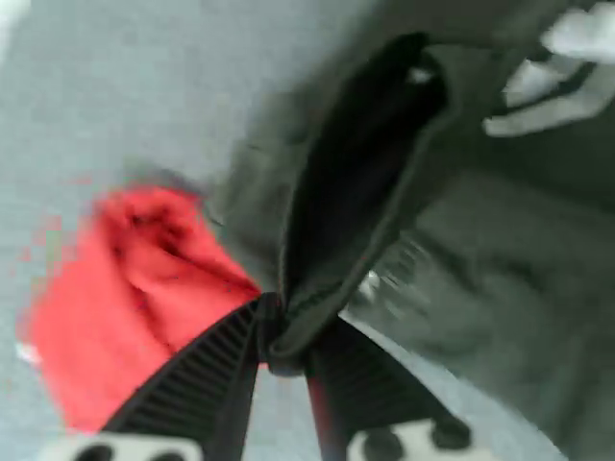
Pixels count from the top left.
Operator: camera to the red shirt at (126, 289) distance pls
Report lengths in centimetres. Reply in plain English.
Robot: From the lens, the red shirt at (126, 289) is about 24.0 centimeters away.
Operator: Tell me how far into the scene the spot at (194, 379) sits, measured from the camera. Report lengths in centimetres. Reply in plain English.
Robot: The spot at (194, 379) lies at roughly 9.4 centimeters from the camera.
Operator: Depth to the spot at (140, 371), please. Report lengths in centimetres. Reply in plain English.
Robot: In camera coordinates, the spot at (140, 371) has a depth of 24.9 centimeters.
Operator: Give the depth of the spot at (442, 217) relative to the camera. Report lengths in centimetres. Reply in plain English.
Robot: The spot at (442, 217) sits 20.5 centimeters from the camera.
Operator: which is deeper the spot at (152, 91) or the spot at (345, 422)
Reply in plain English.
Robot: Of the two, the spot at (152, 91) and the spot at (345, 422), the farther is the spot at (152, 91).
